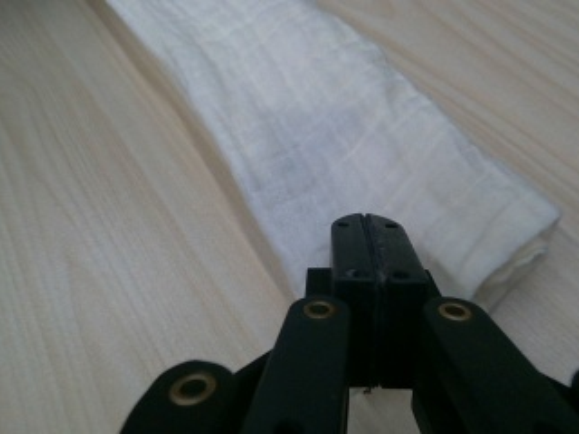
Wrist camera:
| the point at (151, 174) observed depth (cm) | 16.3 |
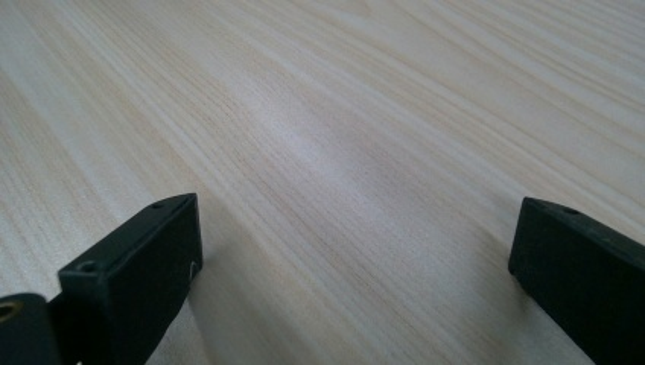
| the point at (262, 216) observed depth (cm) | 10.5 |
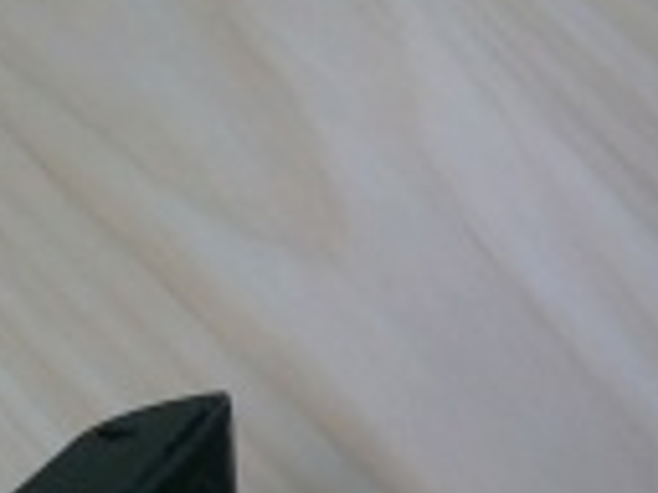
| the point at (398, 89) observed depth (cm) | 14.8 |
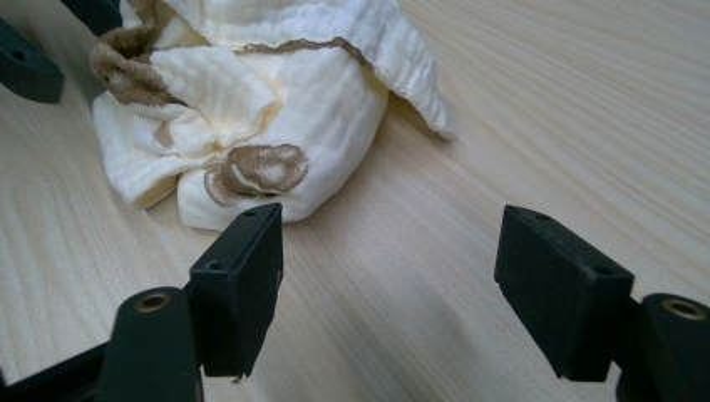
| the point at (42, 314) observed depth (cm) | 12.9 |
